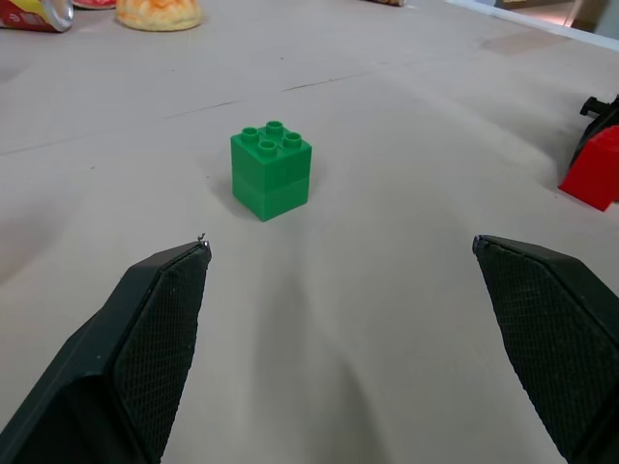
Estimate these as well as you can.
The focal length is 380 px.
**Set the gripper width for the green cube: how wide is it in centimetres? Tell me briefly.**
I'd say 4 cm.

**Give me the depth of the green cube. Answer in centimetres. Tell me briefly.**
Estimated at 19 cm.

